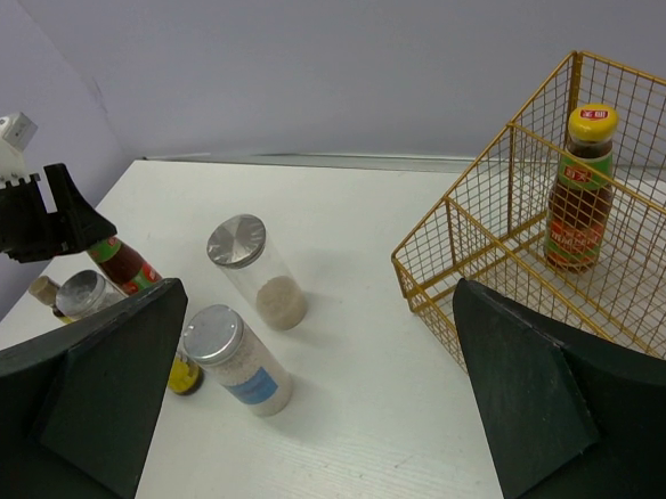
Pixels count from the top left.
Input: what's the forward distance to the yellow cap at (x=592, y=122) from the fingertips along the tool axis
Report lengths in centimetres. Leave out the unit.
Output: 19.8
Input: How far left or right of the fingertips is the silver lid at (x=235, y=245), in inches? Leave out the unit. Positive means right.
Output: -3.4
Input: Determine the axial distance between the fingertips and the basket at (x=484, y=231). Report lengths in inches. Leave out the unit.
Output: 6.6
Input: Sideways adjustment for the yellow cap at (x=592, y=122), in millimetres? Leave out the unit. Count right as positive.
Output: 207
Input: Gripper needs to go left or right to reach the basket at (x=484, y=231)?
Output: right
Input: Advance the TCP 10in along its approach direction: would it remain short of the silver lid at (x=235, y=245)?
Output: no
